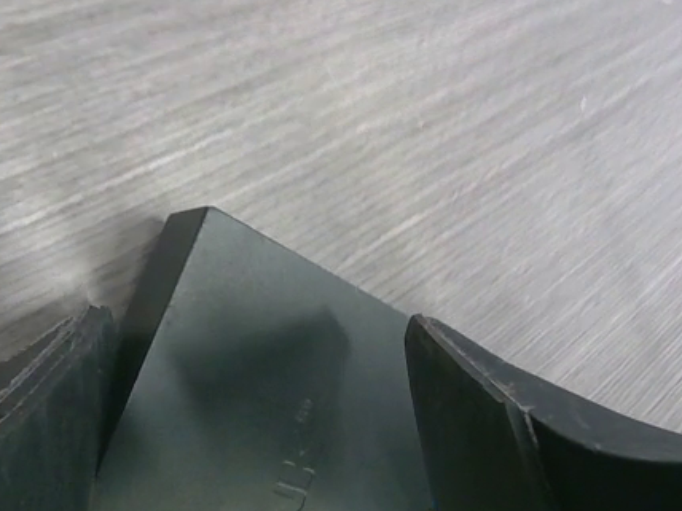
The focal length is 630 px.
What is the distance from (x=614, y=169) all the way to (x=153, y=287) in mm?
222

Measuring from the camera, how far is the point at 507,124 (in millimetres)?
251

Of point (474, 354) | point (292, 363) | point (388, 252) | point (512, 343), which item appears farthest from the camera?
point (512, 343)

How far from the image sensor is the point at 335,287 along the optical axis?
0.165m

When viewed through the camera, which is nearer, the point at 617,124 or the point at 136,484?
the point at 136,484

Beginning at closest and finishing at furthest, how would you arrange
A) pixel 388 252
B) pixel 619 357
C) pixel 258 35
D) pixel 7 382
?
1. pixel 7 382
2. pixel 258 35
3. pixel 388 252
4. pixel 619 357

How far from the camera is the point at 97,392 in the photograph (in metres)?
0.123

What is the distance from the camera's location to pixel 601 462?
67 millimetres

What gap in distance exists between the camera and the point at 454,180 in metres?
0.233

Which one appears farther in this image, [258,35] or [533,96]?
[533,96]

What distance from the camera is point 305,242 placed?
0.639 feet

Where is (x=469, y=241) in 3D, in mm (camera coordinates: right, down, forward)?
(47, -5, 236)

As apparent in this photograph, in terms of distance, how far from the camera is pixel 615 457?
6.7 cm

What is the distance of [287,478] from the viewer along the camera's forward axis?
158 mm

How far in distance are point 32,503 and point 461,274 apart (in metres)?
0.171

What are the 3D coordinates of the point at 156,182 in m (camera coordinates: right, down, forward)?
(-0.051, -0.020, 0.168)

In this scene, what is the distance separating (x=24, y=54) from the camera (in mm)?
150

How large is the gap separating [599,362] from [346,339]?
15.5 cm

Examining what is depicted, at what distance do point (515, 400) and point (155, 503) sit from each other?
87mm

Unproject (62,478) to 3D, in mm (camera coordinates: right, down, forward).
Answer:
(-47, 38, 102)

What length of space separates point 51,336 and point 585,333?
220 millimetres

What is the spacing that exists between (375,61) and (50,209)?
0.119 meters

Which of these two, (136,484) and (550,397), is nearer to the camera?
(550,397)
